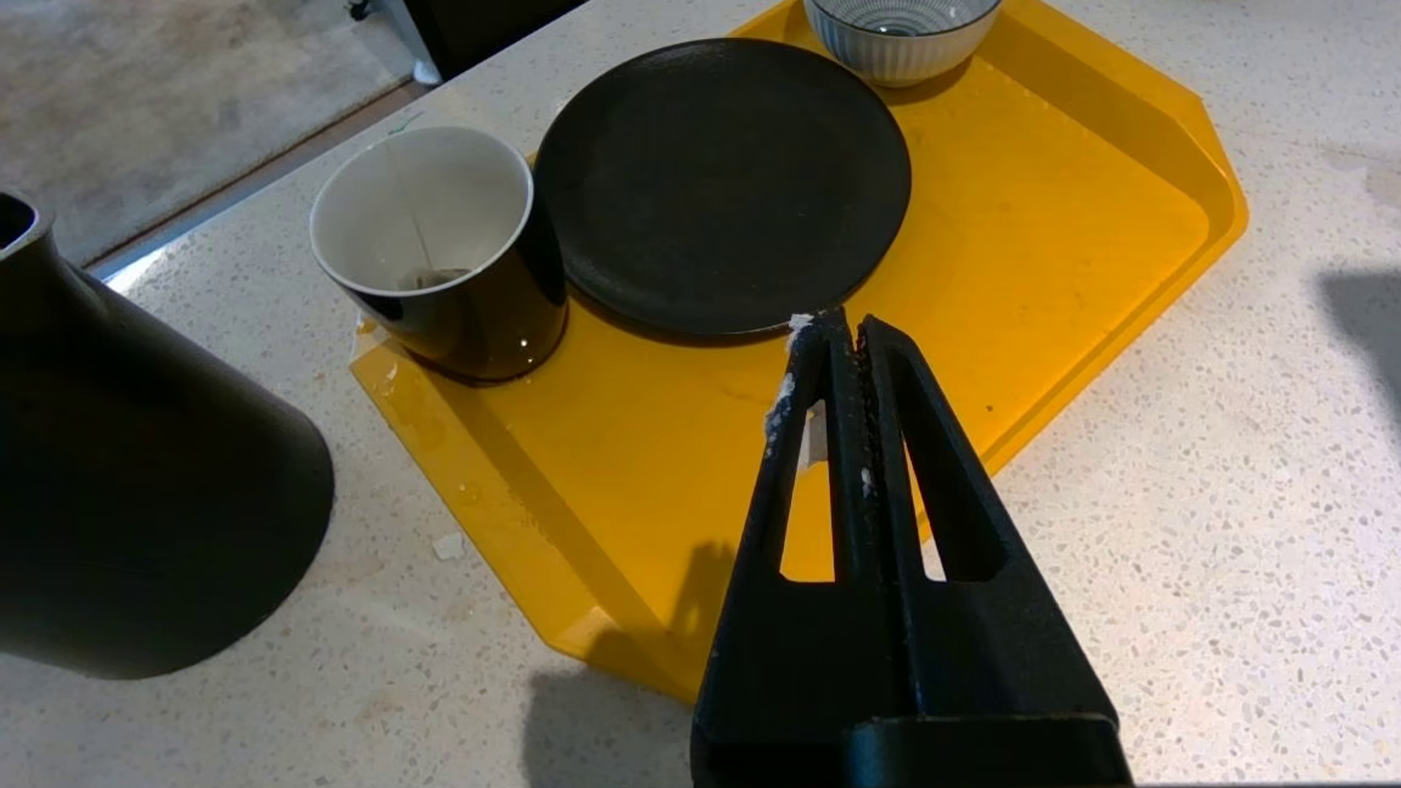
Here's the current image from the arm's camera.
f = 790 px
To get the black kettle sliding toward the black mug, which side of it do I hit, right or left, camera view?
Left
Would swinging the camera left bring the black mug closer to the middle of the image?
Yes
